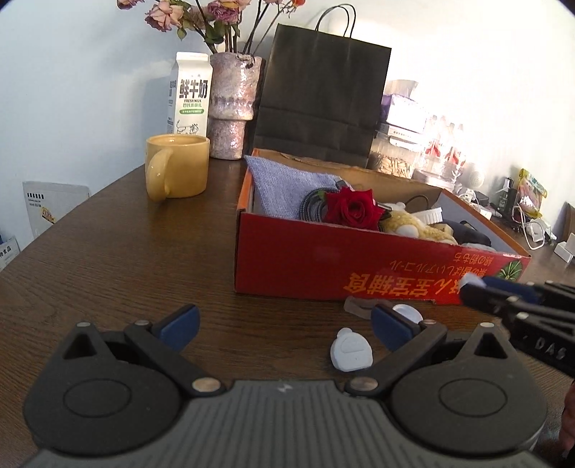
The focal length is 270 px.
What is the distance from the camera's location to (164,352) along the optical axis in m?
0.071

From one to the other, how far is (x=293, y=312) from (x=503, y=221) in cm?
79.7

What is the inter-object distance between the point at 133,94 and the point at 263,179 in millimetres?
623

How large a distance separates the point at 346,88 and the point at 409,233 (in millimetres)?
394

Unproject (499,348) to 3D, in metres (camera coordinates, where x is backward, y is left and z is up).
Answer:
(-0.065, -0.074, -0.037)

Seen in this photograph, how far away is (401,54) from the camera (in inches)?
20.55

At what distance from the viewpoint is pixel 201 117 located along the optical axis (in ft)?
1.582

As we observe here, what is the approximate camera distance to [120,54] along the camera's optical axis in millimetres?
510

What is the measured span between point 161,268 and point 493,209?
909 millimetres

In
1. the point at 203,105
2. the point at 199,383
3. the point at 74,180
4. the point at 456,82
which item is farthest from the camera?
the point at 74,180

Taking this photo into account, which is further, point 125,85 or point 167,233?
point 125,85

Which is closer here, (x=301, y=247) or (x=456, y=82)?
(x=301, y=247)

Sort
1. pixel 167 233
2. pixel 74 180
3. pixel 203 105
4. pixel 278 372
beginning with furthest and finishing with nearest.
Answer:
pixel 74 180 > pixel 203 105 > pixel 167 233 > pixel 278 372

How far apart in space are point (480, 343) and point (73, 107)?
998 millimetres

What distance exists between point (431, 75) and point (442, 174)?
277 mm

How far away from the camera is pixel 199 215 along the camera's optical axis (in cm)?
31.6

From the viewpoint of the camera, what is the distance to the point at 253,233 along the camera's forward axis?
177 mm

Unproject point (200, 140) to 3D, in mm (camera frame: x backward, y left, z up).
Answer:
(-377, 130, 153)

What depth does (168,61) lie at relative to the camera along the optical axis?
1.765 feet

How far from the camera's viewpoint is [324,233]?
0.585 ft

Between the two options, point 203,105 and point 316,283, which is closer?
point 316,283

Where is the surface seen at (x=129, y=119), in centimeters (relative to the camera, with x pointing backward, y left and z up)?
(-60.8, 43.9, 34.1)

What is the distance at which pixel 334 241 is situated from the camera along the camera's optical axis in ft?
0.597
